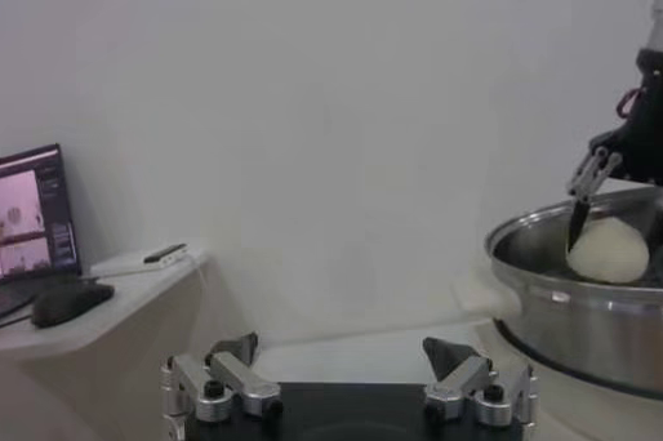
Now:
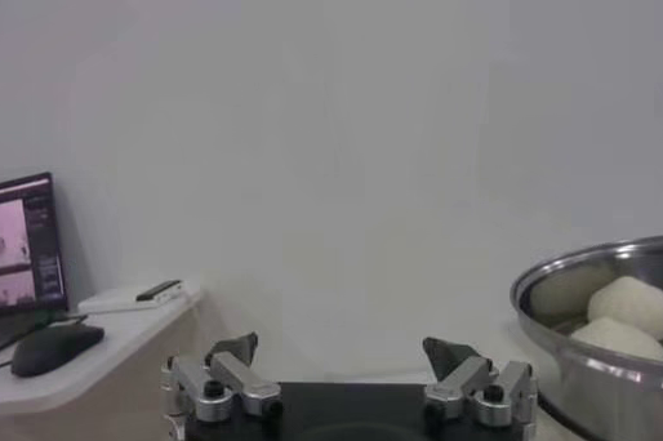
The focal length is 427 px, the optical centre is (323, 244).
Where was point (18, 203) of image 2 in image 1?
[30, 174]
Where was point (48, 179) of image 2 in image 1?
[57, 150]
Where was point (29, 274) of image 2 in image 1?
[43, 241]
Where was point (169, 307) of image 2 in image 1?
[175, 268]
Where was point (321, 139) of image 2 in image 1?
[316, 106]
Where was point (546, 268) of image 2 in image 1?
[522, 221]
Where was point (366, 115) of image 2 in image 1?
[359, 81]
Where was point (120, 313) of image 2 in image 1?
[129, 275]
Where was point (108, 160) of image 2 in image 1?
[114, 131]
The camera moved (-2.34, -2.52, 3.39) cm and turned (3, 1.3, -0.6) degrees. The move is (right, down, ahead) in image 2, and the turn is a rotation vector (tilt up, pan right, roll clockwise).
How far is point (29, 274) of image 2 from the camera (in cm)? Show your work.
In image 1: (43, 241)
Lens distortion: small
Corrected for the turn = (43, 241) rotated by (-3, -1.3, 0.6) degrees = (29, 260)
Disparity in y = 260 - 274 = -14 px
Pixels from centre = 260 - 244 = 16 px
Depth = (focal length * move down - pixels from centre * move ahead) / disparity = (427 * (-2.52) - 16 * 3.39) / (-14) = (-1076.04 - 54.24) / (-14) = -1130.28 / (-14) = 80.7 cm
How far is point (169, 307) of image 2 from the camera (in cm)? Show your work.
In image 1: (175, 268)
Lens distortion: small
Corrected for the turn = (175, 268) rotated by (-3, -1.3, 0.6) degrees = (163, 289)
Disparity in y = 289 - 307 = -18 px
Pixels from centre = 289 - 244 = 45 px
Depth = (focal length * move down - pixels from centre * move ahead) / disparity = (427 * (-2.52) - 45 * 3.39) / (-18) = (-1076.04 - 152.55) / (-18) = -1228.59 / (-18) = 68.3 cm
